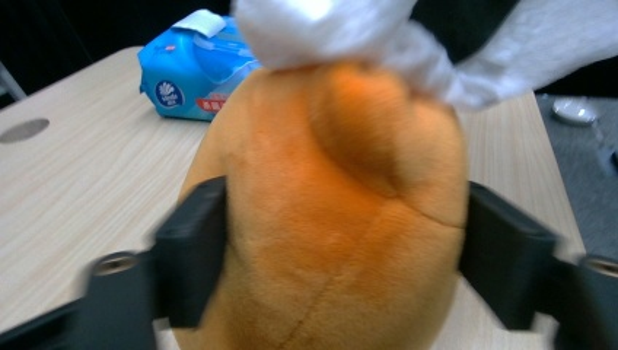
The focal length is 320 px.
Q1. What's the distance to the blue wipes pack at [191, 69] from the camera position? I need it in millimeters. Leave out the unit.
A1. 288

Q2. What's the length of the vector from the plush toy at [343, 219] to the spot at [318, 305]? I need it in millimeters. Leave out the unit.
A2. 20

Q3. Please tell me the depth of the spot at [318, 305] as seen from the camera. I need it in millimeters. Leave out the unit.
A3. 71

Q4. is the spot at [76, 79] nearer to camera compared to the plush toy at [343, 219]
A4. No.

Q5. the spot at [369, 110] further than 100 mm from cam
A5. No.

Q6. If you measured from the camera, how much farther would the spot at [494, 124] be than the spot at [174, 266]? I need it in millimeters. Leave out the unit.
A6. 214

